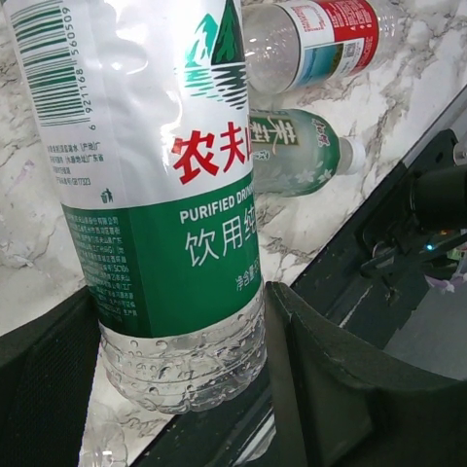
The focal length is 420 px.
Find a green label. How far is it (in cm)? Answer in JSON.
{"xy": [167, 253], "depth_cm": 10.8}
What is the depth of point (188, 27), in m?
0.094
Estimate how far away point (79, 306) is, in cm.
11.5
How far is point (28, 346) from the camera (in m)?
0.087
